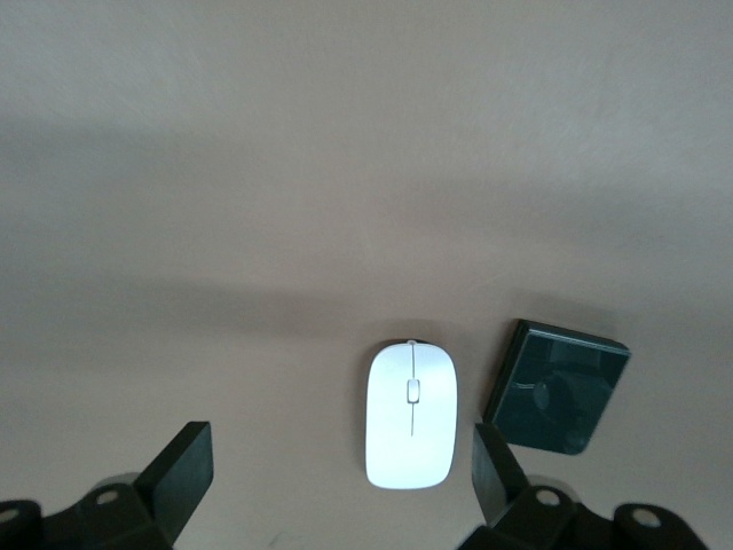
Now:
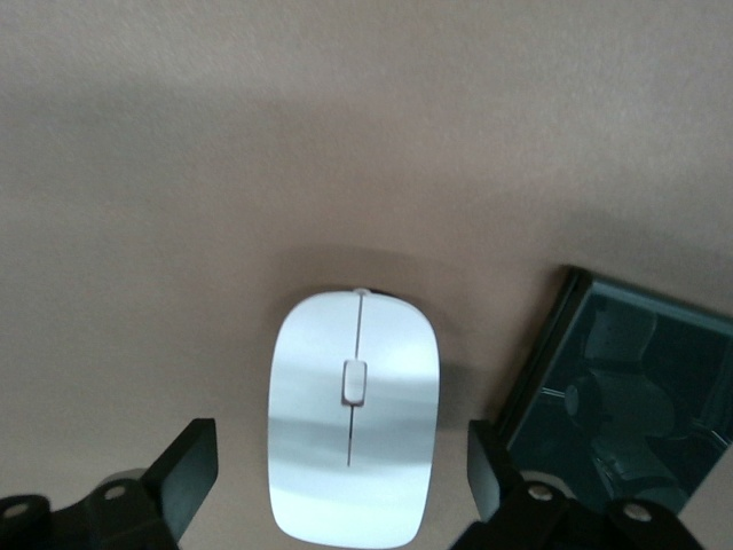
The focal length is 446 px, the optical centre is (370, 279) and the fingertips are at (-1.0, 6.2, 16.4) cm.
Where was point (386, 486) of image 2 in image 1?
[432, 446]
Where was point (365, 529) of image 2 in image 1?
[421, 472]
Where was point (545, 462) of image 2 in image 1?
[516, 425]
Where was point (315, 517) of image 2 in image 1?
[395, 467]
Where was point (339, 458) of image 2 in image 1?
[406, 432]
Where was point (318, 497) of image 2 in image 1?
[396, 455]
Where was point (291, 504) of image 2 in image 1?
[379, 461]
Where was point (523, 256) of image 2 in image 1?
[494, 316]
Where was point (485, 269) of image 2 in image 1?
[474, 324]
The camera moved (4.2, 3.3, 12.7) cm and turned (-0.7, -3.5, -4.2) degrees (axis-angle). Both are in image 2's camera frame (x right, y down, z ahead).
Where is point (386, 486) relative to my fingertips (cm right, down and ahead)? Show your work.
Match in image 1: (432, 446)
Lens distortion: small
Without the rotation = (432, 446) rotated by (0.7, 3.5, 4.2) degrees = (447, 446)
Disparity in x = 447 - 386 = 61 px
Pixels from centre = 447 - 370 = 77 px
Depth = (focal length * move right - pixels from centre * move ahead) / disparity = (446 * 4.2 - 77 * 12.7) / 61 = (1873.2 - 977.9) / 61 = 895.3 / 61 = 14.7 cm
Right of the camera = (x - centre x) * depth / focal length = (386 - 370) * 14.7 / 446 = 0.5 cm
Down from the camera = (y - centre y) * depth / focal length = (486 - 279) * 14.7 / 446 = 6.8 cm
Offset = (right, down, depth) - fingertips = (0.5, 6.8, 14.7) - (-1.0, 6.2, 16.4) = (1.5, 0.6, -1.7) cm
Between the fingers? yes
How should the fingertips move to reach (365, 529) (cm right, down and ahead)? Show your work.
Match in image 1: (421, 472)
Lens distortion: small
Without the rotation = (421, 472) rotated by (0.7, 3.5, 4.2) degrees = (434, 471)
Disparity in x = 434 - 365 = 69 px
Pixels from centre = 434 - 370 = 64 px
Depth = (focal length * move right - pixels from centre * move ahead) / disparity = (446 * 4.2 - 64 * 12.7) / 69 = (1873.2 - 812.8) / 69 = 1060.4 / 69 = 15.4 cm
Right of the camera = (x - centre x) * depth / focal length = (365 - 370) * 15.4 / 446 = -0.2 cm
Down from the camera = (y - centre y) * depth / focal length = (529 - 279) * 15.4 / 446 = 8.6 cm
Offset = (right, down, depth) - fingertips = (-0.2, 8.6, 15.4) - (-1.0, 6.2, 16.4) = (0.8, 2.4, -1.0) cm
Between the fingers? no
